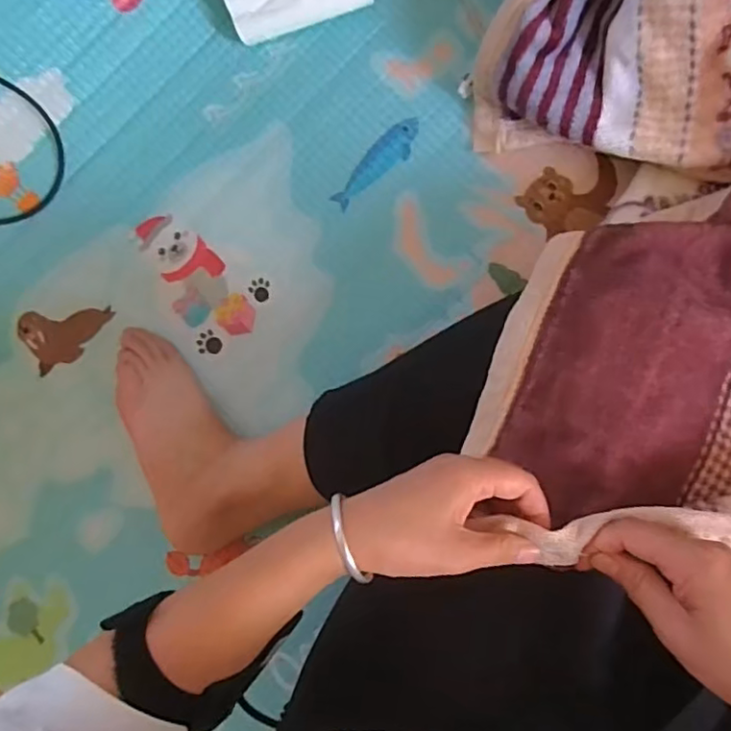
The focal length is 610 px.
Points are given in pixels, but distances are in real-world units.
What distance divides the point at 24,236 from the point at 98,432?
8.65 inches

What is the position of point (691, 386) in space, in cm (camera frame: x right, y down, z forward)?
(22.4, 1.5, 39.7)

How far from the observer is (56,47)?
1.998 ft

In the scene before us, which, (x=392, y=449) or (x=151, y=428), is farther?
(x=151, y=428)

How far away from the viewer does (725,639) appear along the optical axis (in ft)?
0.919

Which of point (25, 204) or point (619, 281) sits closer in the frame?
point (619, 281)

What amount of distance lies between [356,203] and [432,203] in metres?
0.073

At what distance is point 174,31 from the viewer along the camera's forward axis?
0.639 m

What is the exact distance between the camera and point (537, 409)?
39.7cm

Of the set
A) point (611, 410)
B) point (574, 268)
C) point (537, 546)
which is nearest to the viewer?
point (537, 546)

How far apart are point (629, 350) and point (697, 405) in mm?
65

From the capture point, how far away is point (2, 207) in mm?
652

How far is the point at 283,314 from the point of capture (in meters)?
0.598

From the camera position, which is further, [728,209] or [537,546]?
[728,209]

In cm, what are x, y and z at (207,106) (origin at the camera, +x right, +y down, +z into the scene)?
(-15.6, -25.9, 64.1)

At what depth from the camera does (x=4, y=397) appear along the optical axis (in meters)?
0.652

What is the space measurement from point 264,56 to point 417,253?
25.6cm

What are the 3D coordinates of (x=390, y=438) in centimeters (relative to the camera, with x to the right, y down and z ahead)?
(2.1, 5.9, 48.3)

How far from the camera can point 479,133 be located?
0.564 meters

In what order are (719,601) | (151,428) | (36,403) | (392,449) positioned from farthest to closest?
(36,403) > (151,428) > (392,449) > (719,601)

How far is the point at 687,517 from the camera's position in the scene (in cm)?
33.1

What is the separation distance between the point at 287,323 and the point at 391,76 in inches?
10.06

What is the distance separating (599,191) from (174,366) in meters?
0.420
